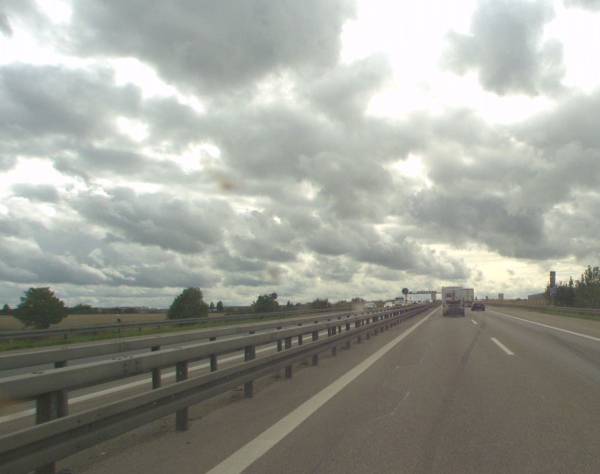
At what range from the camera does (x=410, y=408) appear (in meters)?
6.32

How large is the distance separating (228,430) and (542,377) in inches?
225

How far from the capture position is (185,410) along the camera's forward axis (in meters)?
6.18

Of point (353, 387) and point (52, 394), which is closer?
point (52, 394)

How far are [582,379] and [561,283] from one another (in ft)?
191

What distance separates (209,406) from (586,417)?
5359mm

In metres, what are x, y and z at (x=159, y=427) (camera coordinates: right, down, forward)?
(-1.66, 2.34, 6.47)

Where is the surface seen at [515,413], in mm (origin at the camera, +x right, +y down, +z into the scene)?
(2725, 2227, 5607)

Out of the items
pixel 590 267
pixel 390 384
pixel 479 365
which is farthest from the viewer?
pixel 590 267

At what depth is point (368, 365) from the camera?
36.9 ft

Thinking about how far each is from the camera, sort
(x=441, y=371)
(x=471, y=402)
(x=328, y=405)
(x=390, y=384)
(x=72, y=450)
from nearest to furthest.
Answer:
(x=72, y=450)
(x=471, y=402)
(x=328, y=405)
(x=390, y=384)
(x=441, y=371)

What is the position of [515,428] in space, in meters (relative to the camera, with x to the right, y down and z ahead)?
(2.37, 2.11, 4.87)

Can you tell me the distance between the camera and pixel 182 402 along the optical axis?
5759 millimetres

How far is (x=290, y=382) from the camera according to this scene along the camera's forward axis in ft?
30.8

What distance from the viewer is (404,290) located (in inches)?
2078

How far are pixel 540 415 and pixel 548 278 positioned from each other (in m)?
52.9

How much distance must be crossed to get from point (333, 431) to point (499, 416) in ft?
6.92

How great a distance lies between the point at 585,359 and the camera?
10.1m

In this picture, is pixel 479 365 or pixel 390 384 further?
pixel 479 365

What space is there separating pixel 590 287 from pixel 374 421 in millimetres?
58056

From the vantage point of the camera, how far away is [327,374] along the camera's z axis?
10.2 meters

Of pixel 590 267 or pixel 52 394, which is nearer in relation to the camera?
pixel 52 394

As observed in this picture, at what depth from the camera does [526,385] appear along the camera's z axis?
23.9 ft
